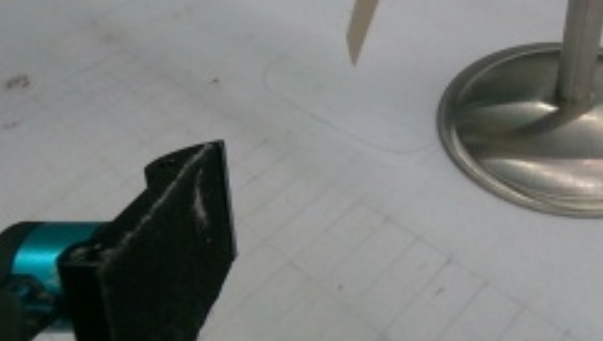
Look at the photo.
the spot at pixel 479,327 depth from viewpoint - 21.8 cm
the spot at pixel 115,125 depth - 37.1 cm
measured depth of the spot at pixel 200,70 - 39.9 cm
lens-to-spot at pixel 260,123 distance - 34.4 cm
camera range to the spot at pixel 103,100 - 39.6 cm
